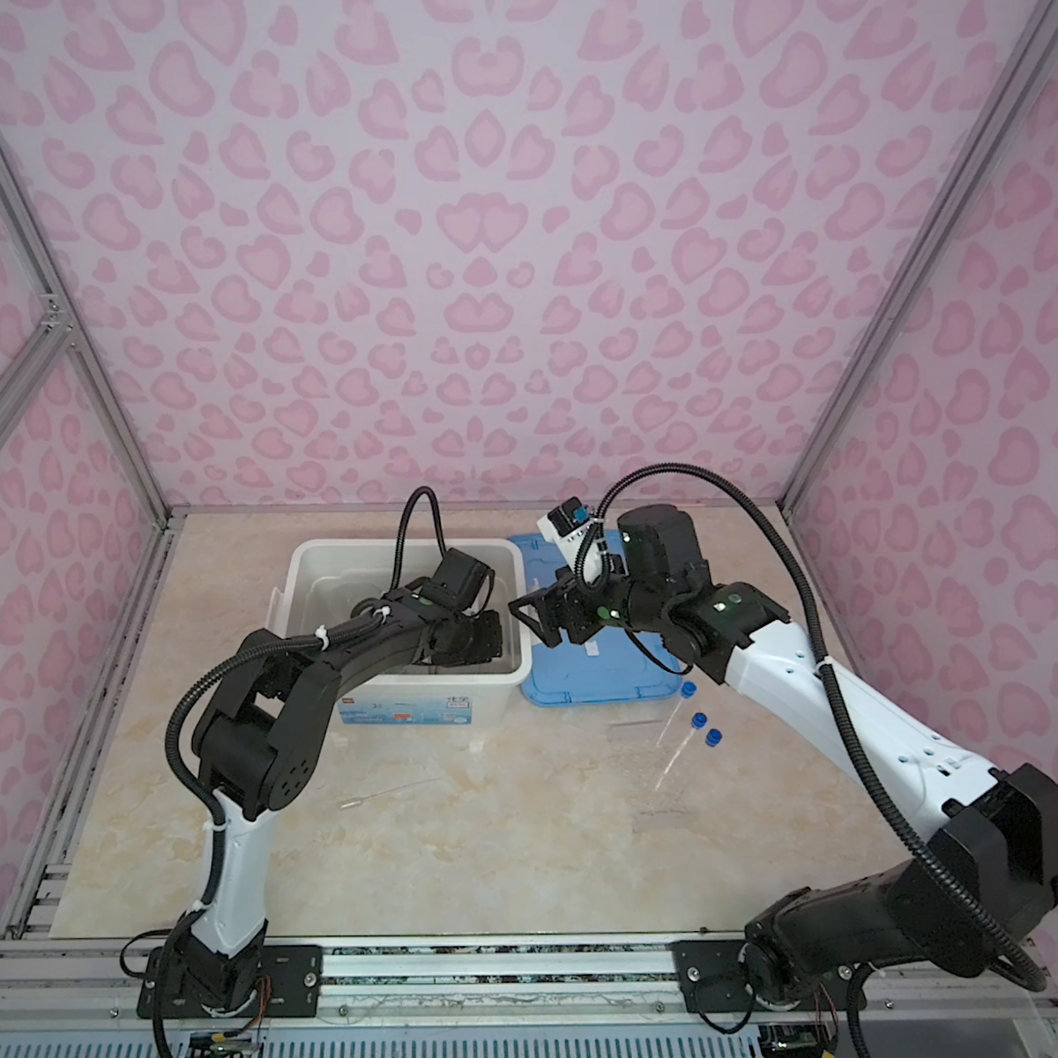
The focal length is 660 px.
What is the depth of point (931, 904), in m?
0.441
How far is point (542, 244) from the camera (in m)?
0.911
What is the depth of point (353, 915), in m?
0.799
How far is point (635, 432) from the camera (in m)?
1.152
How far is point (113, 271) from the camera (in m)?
0.924
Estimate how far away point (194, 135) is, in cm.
80.8
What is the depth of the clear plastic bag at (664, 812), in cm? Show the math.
Actual size ≈ 9.8 cm
Edge pixels: (627, 812), (700, 812)
Size in the image = 700 − 627 = 73 px
Distance = focal length × actual size ÷ size in the image = 660 × 9.8 ÷ 73 = 88.6 cm
